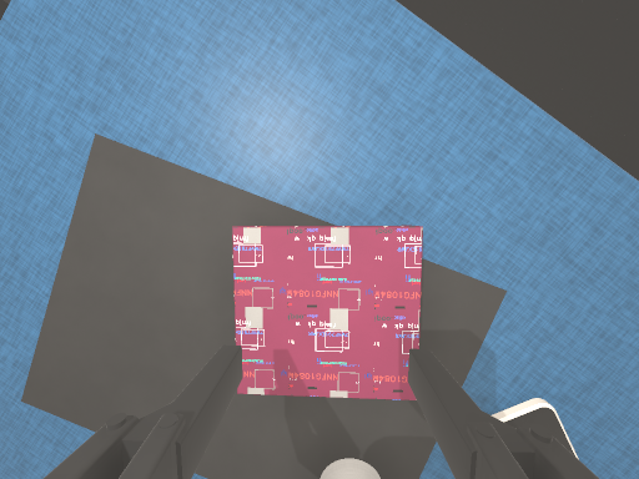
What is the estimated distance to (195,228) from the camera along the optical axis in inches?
7.46

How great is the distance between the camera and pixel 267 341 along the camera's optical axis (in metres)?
0.168

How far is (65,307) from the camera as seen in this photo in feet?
0.659

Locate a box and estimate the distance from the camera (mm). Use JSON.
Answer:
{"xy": [327, 309], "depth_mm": 163}

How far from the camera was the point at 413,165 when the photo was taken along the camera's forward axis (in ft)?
0.585

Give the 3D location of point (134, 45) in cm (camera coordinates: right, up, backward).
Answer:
(-13.6, 14.2, -18.3)

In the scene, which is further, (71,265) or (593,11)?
(593,11)

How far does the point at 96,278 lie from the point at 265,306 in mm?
145

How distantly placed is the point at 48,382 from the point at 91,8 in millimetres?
296

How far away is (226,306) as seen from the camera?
0.193m

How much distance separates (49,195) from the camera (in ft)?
0.642

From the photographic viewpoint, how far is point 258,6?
0.176 metres

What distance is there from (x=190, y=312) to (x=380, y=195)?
171mm

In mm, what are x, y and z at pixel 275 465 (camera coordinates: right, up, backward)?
(-36, -184, -202)

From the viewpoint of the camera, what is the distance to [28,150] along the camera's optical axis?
0.194m

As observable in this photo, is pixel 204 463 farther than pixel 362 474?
Yes

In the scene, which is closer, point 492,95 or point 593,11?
point 492,95

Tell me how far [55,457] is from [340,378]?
264 mm
